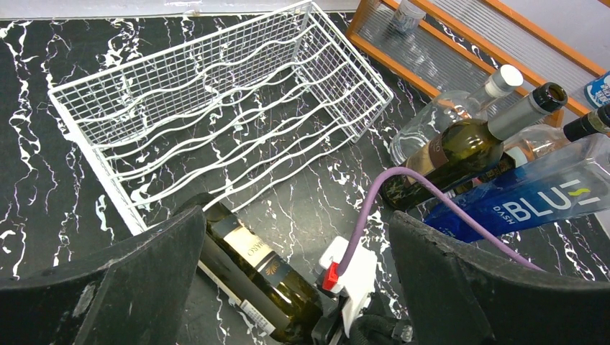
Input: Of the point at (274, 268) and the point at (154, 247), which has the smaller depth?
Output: the point at (154, 247)
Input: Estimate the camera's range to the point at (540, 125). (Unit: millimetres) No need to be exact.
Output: ~409 millimetres
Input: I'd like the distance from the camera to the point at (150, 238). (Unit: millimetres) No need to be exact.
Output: ~100 millimetres
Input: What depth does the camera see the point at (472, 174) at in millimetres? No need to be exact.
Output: ~390 millimetres
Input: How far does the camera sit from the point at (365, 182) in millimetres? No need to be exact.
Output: ~547 millimetres
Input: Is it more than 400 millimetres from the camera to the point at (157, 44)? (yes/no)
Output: yes
